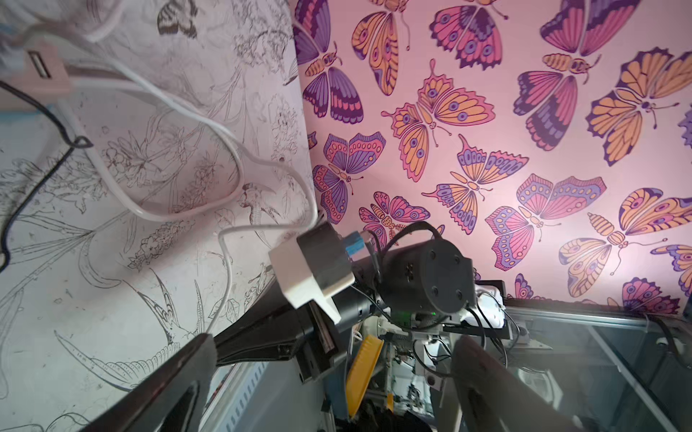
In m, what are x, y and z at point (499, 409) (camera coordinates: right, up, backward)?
(0.048, -0.054, -0.070)

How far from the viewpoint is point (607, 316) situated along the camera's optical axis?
622mm

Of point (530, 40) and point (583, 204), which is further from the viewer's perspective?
point (583, 204)

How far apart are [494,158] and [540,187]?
0.127 metres

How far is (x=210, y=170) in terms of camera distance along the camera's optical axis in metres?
0.334

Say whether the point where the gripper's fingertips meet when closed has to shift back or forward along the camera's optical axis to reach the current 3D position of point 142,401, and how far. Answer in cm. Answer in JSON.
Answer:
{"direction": "back", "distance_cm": 3.2}

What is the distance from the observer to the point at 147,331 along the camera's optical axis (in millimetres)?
251

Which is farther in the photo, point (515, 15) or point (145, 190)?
point (515, 15)

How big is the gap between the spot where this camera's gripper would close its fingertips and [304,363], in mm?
150

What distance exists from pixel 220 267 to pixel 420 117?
545 millimetres

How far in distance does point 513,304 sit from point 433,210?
337mm

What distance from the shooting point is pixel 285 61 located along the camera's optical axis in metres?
0.547

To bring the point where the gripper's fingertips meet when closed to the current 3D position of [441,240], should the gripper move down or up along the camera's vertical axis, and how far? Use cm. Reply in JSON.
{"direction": "up", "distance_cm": 2.6}

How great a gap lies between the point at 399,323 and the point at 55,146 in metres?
0.334

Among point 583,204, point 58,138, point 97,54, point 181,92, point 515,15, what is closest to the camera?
point 58,138

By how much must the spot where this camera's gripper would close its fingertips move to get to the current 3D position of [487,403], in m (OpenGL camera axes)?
(0.048, -0.006, 0.019)

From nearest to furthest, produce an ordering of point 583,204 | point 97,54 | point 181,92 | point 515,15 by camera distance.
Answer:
point 97,54, point 181,92, point 515,15, point 583,204

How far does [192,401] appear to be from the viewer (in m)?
0.082

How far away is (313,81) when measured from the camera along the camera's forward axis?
649mm

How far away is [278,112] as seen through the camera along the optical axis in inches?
20.37

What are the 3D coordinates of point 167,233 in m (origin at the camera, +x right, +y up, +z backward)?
(-0.188, -0.023, -0.273)

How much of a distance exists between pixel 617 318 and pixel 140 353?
0.996 metres

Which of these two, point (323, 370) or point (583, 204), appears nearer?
point (323, 370)

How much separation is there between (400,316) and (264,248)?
0.291 meters

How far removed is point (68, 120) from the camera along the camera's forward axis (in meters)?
0.192

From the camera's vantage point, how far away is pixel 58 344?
186 millimetres

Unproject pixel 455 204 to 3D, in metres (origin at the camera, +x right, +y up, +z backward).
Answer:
(0.328, 0.018, -0.656)
